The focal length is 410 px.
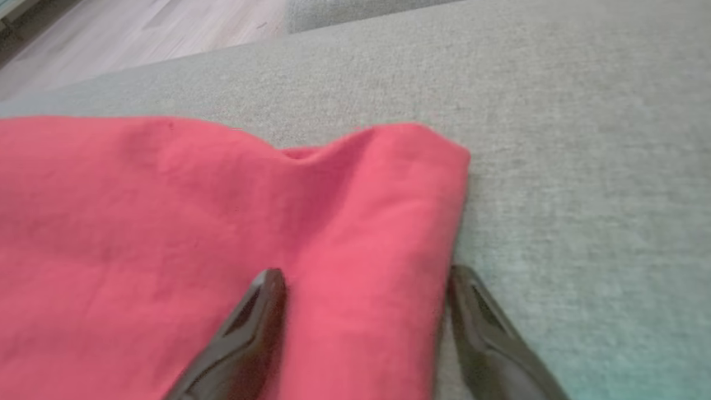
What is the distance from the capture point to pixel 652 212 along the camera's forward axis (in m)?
0.096

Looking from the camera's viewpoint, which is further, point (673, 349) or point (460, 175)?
point (460, 175)

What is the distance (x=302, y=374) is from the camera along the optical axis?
0.072 meters

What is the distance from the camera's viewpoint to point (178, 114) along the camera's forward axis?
0.669 feet

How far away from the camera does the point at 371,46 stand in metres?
0.208

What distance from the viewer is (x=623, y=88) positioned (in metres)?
0.132

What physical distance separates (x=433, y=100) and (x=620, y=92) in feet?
0.197

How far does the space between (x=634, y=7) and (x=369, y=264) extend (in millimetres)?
171

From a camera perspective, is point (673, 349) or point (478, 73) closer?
point (673, 349)

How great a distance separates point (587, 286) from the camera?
8.8 cm

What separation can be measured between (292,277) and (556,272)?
6.3cm

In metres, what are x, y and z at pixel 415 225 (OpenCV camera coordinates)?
(0.014, 0.006, 0.093)

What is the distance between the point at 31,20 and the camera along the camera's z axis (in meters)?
2.168

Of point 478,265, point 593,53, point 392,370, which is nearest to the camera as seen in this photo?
point 392,370

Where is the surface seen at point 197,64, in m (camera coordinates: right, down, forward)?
(-0.097, -0.083, 0.261)

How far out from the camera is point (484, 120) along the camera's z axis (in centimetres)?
13.7

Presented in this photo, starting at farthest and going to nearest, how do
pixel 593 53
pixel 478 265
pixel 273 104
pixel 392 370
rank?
pixel 273 104 → pixel 593 53 → pixel 478 265 → pixel 392 370

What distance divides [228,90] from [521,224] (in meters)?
0.164

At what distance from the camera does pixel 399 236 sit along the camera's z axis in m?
0.091

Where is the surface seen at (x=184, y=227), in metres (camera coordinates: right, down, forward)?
(-0.044, 0.007, 0.104)

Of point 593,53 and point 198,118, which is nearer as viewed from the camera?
point 593,53

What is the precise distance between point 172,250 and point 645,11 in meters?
0.198

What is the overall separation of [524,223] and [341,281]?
0.051 meters
